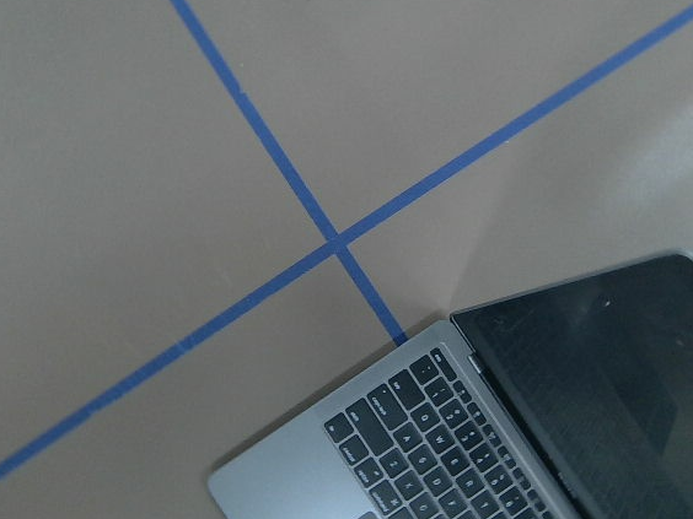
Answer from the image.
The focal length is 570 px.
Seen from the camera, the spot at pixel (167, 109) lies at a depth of 430 mm.
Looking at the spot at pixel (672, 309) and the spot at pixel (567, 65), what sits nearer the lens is the spot at pixel (672, 309).
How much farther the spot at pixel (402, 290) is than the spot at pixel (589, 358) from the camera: 109 mm.
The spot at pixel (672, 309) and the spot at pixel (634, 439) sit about 111 mm from each other.
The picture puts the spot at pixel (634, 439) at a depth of 321 mm.
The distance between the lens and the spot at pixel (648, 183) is 424 mm.
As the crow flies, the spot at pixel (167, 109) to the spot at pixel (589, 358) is 337 mm.
